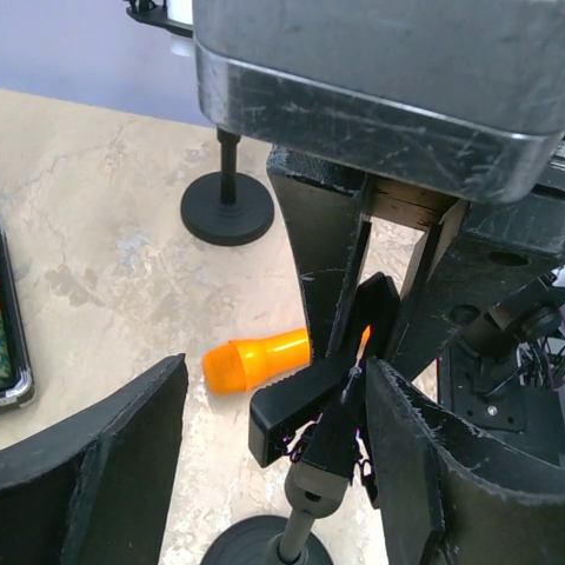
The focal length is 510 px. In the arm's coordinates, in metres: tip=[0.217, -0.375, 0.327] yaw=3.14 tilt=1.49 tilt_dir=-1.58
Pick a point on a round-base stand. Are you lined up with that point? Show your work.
Round-base stand: pixel (254, 542)
Where the gripper would land if it went straight down: (274, 376)
Offset right in the image ~ -0.001 m
Offset up in the image ~ 0.009 m (measured in the arm's xy plane; from this camera angle, the point appears below the landing spot)
Image right, in the arm's axes = (cos(yaw), sin(yaw)) = (cos(3.14), sin(3.14)) = (-1.000, 0.002)
Image up, in the arm's axes = (-sin(yaw), cos(yaw)) = (-0.002, -1.000)
Move = offset right * image right + offset up * image up = -0.001 * (-1.000, 0.002) + 0.009 * (-0.002, -1.000) = (0.001, -0.009) m
Target = tip + move = (0.217, -0.375) + (0.001, -0.009) = (0.218, -0.384) m
Distance to move = sqrt(0.001**2 + (-0.009)**2) = 0.009 m
Lined up (within 0.02 m)? 0.009 < 0.02, so yes
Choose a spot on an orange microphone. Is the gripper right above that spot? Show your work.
Orange microphone: pixel (244, 361)
Where the gripper would land if it went straight down: (274, 376)
Offset right in the image ~ -0.017 m
Offset up in the image ~ 0.145 m
Image right, in the arm's axes = (cos(yaw), sin(yaw)) = (cos(3.14), sin(3.14)) = (-1.000, 0.002)
Image up, in the arm's axes = (-sin(yaw), cos(yaw)) = (-0.002, -1.000)
Move = offset right * image right + offset up * image up = -0.017 * (-1.000, 0.002) + 0.145 * (-0.002, -1.000) = (0.017, -0.145) m
Target = tip + move = (0.217, -0.375) + (0.017, -0.145) = (0.234, -0.520) m
Distance to move = sqrt(0.017**2 + (-0.145)**2) = 0.146 m
Lined up (within 0.02 m)? 0.146 >= 0.02, so no
